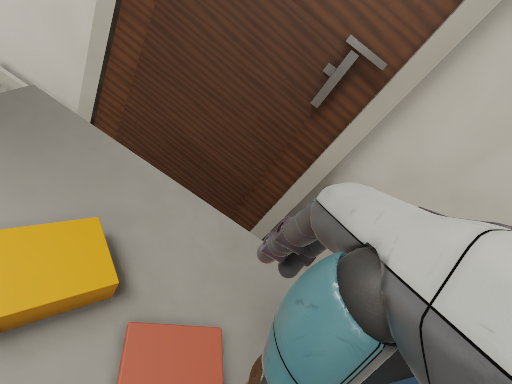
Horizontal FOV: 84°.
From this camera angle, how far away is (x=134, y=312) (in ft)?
1.24

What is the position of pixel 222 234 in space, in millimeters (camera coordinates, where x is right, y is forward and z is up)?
(-64, 543, -81)

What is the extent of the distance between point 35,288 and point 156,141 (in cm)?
107.0

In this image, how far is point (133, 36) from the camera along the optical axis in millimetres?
1065

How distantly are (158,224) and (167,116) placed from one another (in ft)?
2.76

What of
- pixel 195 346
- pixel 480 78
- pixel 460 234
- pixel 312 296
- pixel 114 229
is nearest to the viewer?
pixel 460 234

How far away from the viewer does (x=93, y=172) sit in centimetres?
48.1

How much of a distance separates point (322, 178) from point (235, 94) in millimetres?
473

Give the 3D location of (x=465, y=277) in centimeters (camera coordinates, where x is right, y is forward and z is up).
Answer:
(4.9, 6.6, -2.0)

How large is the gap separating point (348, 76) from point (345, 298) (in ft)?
3.22

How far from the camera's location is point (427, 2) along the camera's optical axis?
0.78 metres

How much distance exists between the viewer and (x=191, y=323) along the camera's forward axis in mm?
407

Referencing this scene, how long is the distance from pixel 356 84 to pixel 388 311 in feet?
3.26

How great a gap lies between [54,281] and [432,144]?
3.816ft

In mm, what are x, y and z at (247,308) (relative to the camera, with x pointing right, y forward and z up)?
(-14, 470, -193)

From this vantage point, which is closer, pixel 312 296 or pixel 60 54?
pixel 312 296

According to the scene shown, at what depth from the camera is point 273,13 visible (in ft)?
2.93

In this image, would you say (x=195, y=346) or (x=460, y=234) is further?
(x=195, y=346)

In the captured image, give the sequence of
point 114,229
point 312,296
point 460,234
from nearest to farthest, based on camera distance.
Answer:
point 460,234
point 312,296
point 114,229

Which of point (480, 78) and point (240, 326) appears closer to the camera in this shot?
point (240, 326)

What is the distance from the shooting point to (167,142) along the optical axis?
127.9 centimetres

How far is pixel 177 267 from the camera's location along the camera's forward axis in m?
0.45

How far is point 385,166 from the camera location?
1131 mm
